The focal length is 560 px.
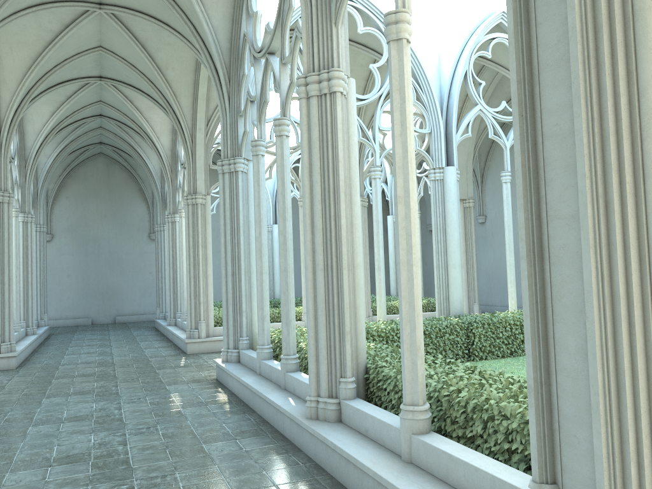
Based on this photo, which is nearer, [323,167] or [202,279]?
[323,167]

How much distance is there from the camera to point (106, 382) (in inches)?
417

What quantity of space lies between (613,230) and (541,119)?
0.72 meters

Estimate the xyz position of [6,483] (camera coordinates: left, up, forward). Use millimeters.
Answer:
(3063, -2289, 5405)

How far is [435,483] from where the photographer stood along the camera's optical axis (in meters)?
4.06

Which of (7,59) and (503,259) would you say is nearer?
(7,59)

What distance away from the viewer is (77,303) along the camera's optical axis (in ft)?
82.6

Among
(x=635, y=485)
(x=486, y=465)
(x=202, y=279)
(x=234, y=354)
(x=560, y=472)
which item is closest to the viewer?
(x=635, y=485)

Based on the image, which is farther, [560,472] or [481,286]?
[481,286]

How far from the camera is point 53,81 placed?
14.6 meters

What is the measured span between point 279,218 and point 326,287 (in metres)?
2.04

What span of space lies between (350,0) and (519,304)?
47.0ft

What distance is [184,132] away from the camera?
14585mm

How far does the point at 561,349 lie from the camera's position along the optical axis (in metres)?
2.78

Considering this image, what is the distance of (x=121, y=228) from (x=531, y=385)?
25481mm

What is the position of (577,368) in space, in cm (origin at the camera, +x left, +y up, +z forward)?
(-120, -59, 270)

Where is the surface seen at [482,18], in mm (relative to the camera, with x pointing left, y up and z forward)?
(-3593, 5188, 12977)

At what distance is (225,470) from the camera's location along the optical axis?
5533 millimetres

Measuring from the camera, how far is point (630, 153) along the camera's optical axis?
249 centimetres

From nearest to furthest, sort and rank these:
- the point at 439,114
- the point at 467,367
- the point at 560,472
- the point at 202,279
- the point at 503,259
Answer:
the point at 560,472
the point at 467,367
the point at 439,114
the point at 202,279
the point at 503,259

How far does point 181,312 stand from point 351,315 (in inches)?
489

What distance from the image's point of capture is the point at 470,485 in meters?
3.79

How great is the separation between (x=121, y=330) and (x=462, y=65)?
16.2 metres
